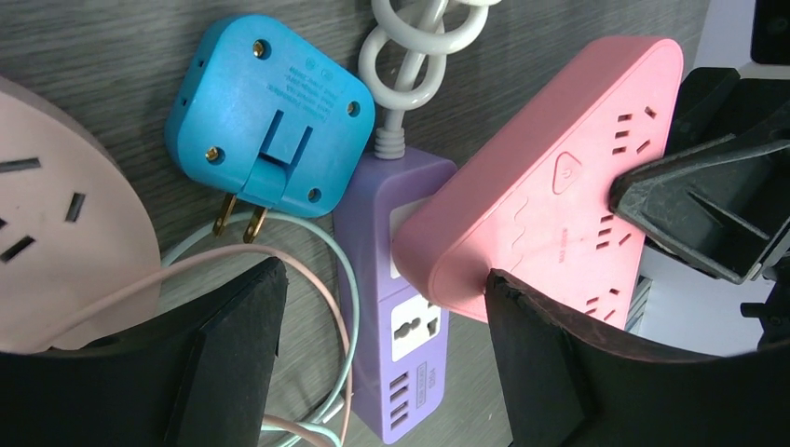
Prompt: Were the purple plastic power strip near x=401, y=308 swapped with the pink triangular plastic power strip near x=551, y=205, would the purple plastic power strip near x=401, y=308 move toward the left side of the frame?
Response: no

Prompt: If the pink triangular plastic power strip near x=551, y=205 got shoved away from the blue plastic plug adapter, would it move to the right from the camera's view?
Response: yes

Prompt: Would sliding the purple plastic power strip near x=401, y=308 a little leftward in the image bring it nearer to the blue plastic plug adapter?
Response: yes

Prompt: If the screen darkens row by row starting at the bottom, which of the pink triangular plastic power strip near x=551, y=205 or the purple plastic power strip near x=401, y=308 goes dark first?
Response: the purple plastic power strip

